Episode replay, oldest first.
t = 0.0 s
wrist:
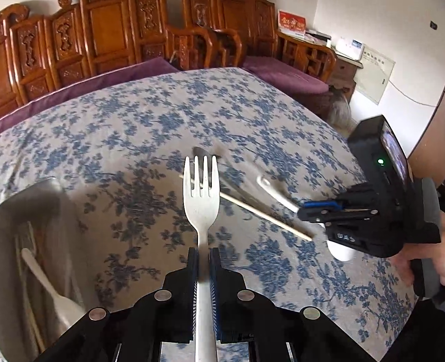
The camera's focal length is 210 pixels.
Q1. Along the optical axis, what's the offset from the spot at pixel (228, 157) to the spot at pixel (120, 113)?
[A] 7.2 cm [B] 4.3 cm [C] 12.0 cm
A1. A

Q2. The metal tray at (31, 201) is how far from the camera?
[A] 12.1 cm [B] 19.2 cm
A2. B

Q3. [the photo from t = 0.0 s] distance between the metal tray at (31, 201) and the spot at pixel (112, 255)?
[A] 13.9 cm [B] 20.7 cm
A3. A

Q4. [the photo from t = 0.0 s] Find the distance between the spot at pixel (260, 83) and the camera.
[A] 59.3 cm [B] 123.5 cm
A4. A

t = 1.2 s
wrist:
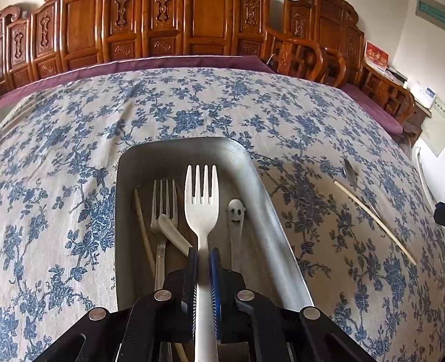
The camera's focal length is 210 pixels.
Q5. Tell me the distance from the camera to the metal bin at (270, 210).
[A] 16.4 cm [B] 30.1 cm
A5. A

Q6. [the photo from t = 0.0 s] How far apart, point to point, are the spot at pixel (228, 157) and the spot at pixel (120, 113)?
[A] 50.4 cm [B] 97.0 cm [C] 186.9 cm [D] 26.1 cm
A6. D

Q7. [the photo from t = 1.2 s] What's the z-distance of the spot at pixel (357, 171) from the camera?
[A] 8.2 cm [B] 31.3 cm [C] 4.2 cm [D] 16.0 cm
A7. B

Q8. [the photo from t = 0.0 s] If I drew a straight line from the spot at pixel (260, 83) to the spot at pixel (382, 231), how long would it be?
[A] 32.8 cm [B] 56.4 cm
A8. B

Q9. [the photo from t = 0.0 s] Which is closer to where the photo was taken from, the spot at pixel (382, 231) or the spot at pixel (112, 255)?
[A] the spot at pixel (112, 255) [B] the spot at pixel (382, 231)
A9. B

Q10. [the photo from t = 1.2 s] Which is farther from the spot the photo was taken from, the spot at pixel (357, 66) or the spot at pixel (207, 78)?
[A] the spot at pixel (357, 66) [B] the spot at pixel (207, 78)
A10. A

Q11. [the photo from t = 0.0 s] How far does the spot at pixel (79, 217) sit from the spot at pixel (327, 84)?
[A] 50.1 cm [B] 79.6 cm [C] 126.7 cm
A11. C

